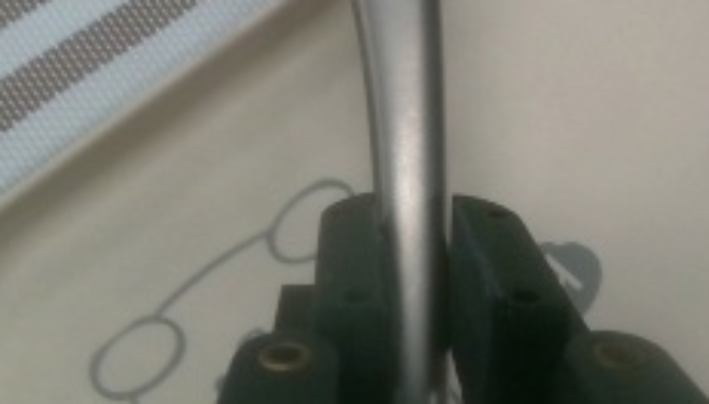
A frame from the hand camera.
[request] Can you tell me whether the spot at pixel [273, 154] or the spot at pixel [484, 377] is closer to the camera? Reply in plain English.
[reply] The spot at pixel [484, 377] is nearer.
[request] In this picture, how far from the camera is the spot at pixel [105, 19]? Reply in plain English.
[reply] Approximately 0.157m.
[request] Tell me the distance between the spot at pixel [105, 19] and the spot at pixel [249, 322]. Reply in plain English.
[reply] Just about 0.080m.
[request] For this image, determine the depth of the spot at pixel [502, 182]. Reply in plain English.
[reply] Looks like 0.147m.
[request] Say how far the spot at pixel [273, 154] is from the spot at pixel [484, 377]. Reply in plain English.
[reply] roughly 0.084m
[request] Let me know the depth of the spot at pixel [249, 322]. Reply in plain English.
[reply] Close to 0.142m.
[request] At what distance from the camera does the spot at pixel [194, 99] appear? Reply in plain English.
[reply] About 0.146m.
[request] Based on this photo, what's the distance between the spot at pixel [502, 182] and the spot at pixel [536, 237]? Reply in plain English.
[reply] About 0.014m.
